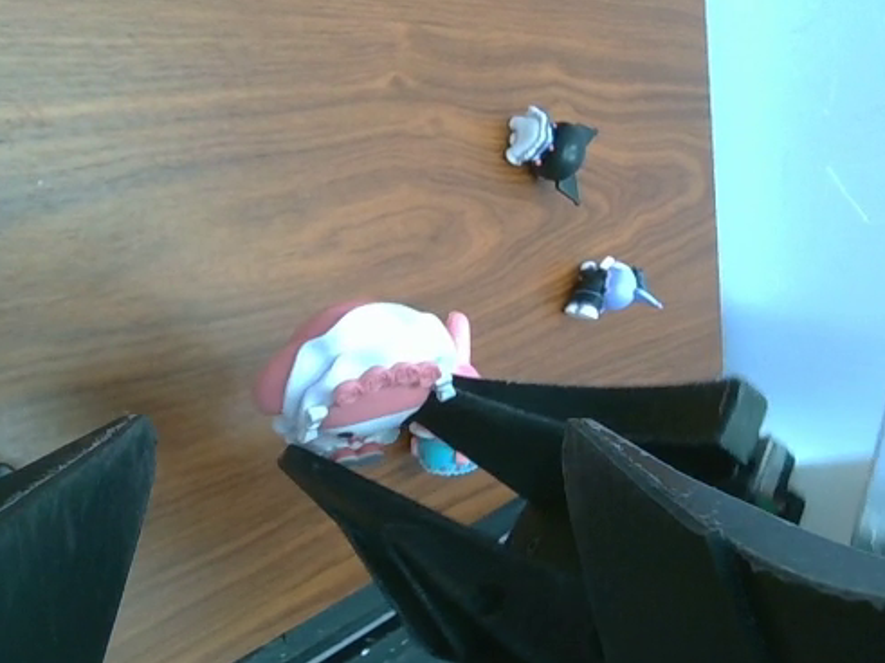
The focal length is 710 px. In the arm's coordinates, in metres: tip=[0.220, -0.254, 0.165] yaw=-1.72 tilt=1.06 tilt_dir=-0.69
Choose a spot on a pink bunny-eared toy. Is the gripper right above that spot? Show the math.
Pink bunny-eared toy: pixel (357, 368)
Spot straight below the gripper: (88, 384)
Offset right in the picture ~ 0.020 m
Offset up in the picture ~ 0.011 m
Picture right, in the arm's axes = (cos(yaw), sin(yaw)) = (cos(-1.72), sin(-1.72)) = (-0.149, -0.989)
Picture up, in the arm's axes = (-sin(yaw), cos(yaw)) = (0.989, -0.149)
Move = offset right * picture right + offset up * picture up = 0.020 * (-0.149, -0.989) + 0.011 * (0.989, -0.149) = (0.008, -0.021) m
New position = tip + move = (0.220, -0.254) + (0.008, -0.021) = (0.228, -0.275) m
Distance to move = sqrt(0.008**2 + (-0.021)**2) = 0.022 m
Lined up (within 0.02 m)? 0.022 >= 0.02, so no
